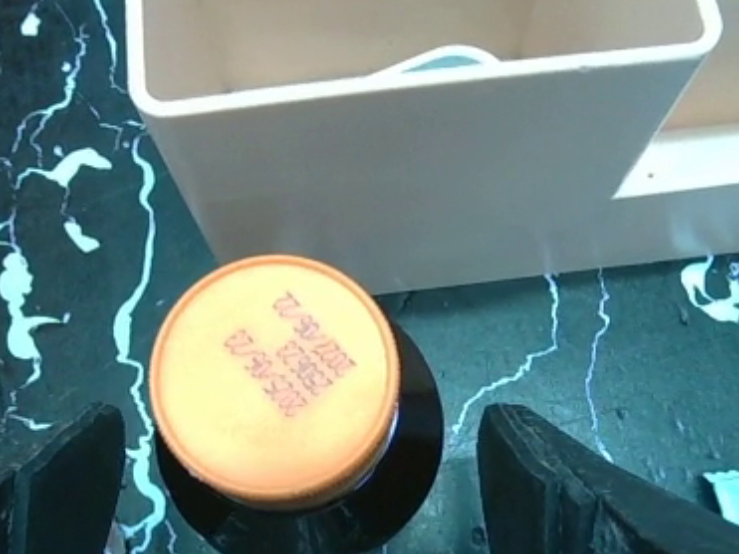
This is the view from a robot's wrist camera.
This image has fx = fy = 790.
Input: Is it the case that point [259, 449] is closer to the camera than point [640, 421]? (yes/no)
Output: yes
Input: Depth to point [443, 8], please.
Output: approximately 19.1 cm
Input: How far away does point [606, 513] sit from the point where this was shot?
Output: approximately 8.9 cm
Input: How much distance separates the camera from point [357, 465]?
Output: approximately 8.5 cm
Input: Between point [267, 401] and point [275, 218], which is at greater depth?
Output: point [275, 218]
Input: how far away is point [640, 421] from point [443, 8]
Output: approximately 10.8 cm
